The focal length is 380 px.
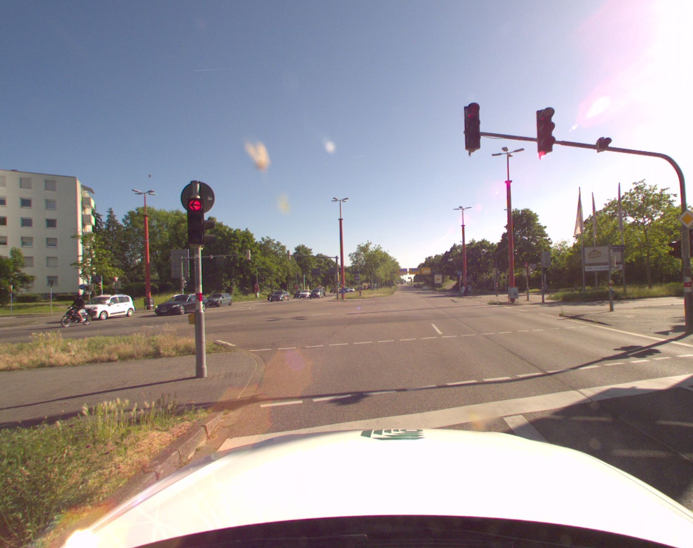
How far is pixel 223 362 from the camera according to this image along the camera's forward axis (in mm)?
8538

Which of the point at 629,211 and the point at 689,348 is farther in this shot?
the point at 629,211

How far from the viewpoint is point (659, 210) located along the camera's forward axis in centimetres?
3255

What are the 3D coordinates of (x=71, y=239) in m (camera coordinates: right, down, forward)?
(-40.39, -4.95, 61.71)

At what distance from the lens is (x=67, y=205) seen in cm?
6176

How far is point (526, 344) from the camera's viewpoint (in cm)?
939

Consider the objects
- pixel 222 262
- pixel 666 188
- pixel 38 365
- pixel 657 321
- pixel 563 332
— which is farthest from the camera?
pixel 222 262

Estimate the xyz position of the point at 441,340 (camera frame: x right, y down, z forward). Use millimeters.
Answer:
(2813, 1897, 10706)

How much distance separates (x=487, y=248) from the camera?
70.2 metres

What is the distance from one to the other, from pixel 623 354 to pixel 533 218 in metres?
60.2

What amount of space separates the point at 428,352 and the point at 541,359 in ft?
8.13

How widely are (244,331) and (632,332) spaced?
13120 mm

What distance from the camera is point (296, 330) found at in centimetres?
1437

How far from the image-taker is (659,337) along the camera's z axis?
32.2 feet

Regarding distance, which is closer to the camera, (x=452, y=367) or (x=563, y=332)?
(x=452, y=367)

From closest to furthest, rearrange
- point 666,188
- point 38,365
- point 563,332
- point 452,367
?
point 452,367 < point 38,365 < point 563,332 < point 666,188

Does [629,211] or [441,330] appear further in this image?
[629,211]

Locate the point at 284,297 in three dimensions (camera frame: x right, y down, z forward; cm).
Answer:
(-819, 324, 5389)

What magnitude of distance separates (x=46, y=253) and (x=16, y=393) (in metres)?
65.6

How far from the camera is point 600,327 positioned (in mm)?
12435

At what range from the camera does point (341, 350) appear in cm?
958

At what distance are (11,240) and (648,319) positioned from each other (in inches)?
2919

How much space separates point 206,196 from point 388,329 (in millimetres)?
8150
